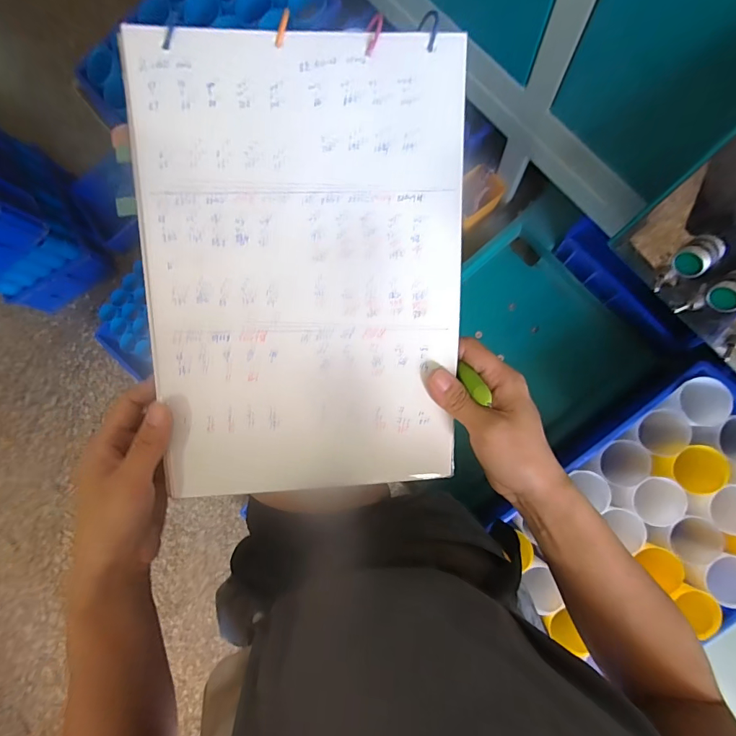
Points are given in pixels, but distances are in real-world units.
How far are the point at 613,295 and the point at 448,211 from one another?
0.469m

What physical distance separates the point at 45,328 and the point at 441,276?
169.1cm

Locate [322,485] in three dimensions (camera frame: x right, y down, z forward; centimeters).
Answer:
(-3.4, 8.6, 28.4)

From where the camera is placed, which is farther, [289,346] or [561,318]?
[561,318]

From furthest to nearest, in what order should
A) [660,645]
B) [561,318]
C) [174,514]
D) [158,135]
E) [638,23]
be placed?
[174,514] → [561,318] → [638,23] → [660,645] → [158,135]

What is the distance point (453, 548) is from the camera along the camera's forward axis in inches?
15.72

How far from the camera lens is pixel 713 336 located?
44.8cm

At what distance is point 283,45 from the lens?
0.886 feet

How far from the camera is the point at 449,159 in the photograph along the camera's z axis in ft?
0.947

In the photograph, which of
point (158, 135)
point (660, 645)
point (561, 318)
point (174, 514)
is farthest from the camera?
point (174, 514)

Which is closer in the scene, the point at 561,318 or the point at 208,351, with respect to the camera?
the point at 208,351

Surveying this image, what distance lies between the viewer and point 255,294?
0.895 feet

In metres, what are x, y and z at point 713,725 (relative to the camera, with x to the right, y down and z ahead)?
(0.246, 0.257, 0.282)

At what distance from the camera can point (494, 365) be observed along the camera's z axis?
30.1 centimetres

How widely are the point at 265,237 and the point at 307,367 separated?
0.090 m

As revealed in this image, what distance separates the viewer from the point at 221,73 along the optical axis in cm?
26.5

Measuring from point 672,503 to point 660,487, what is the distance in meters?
0.024

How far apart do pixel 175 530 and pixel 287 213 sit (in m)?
1.399

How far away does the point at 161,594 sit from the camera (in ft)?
4.237

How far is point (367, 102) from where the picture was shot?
280mm

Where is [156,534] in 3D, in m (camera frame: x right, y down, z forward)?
(-0.155, 0.123, 0.275)

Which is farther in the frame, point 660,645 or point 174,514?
point 174,514

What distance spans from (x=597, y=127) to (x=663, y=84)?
0.090 m
